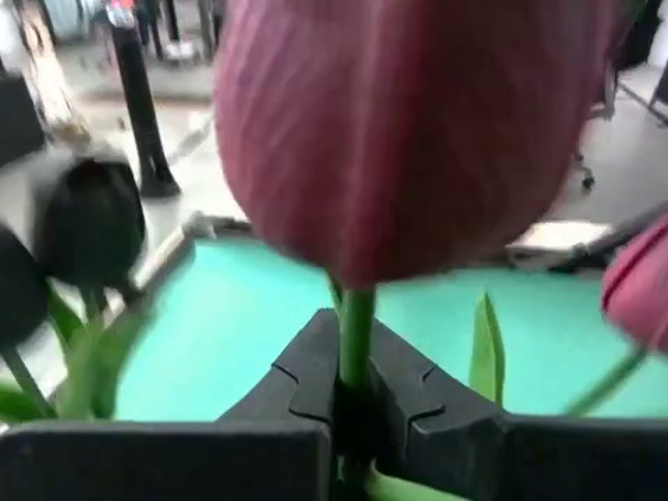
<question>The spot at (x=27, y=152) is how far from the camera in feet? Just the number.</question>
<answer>10.1</answer>
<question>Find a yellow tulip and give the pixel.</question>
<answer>Not found</answer>
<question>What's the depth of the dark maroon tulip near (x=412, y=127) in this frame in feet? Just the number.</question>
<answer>0.2</answer>
